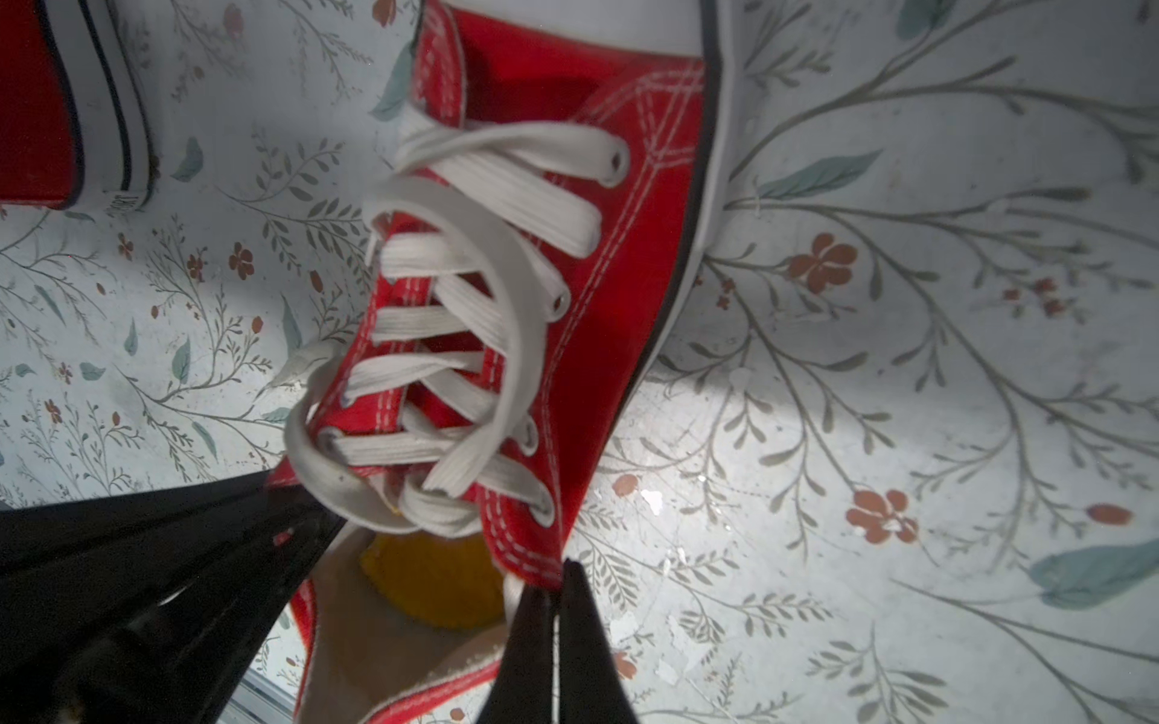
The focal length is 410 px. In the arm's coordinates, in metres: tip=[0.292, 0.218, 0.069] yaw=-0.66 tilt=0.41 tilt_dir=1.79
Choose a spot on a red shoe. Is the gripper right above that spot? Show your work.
Red shoe: pixel (561, 137)
Spot straight below the gripper: (617, 466)
Offset right in the image ≈ -0.005 m
Offset up in the image ≈ 0.094 m
Image right, in the arm's axes = (cos(yaw), sin(yaw)) = (cos(-0.66), sin(-0.66)) = (0.790, -0.613)
Image up, in the arm's axes = (-sin(yaw), cos(yaw)) = (0.613, 0.790)
Move = offset right × image right + offset up × image up = -0.005 × (0.790, -0.613) + 0.094 × (0.613, 0.790) = (0.054, 0.077) m
New position = tip + move = (0.292, 0.218) + (0.054, 0.077) = (0.346, 0.295) m
Distance to move = √(0.054² + 0.077²) = 0.094 m
Lined up (within 0.02 m)? 0.094 ≥ 0.02, so no
